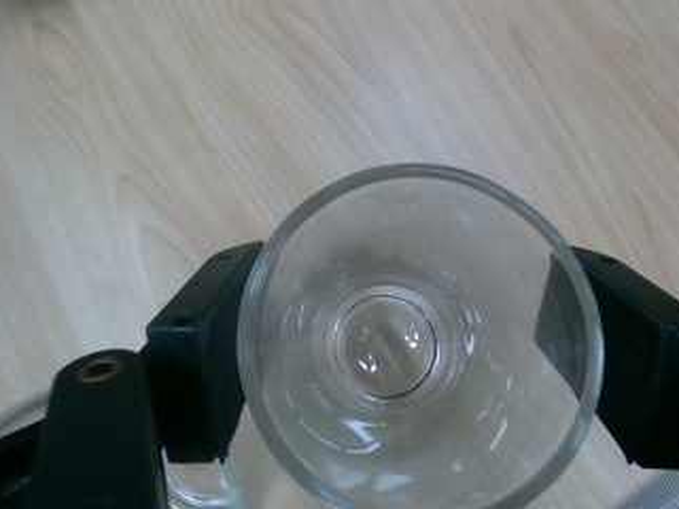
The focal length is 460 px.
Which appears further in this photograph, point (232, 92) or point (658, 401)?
point (232, 92)

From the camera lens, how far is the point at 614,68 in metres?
0.253

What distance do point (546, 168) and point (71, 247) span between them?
0.238 metres

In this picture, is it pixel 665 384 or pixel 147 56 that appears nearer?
pixel 665 384

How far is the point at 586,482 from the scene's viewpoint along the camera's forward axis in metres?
0.201

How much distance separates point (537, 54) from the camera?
25.3 centimetres

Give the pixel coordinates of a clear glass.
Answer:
(421, 338)

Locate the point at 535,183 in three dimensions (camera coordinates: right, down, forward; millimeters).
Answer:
(102, -37, 234)

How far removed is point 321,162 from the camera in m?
0.233

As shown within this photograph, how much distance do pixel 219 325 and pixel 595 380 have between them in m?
0.063

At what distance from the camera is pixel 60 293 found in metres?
0.214

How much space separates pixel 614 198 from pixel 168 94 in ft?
0.778

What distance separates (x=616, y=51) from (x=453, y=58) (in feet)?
0.318

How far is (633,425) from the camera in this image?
0.073 metres

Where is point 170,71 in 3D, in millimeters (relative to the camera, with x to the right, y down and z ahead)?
(-87, -95, 243)

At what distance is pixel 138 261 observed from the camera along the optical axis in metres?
0.219

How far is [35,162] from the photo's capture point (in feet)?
0.750

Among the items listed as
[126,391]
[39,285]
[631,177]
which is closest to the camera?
[126,391]
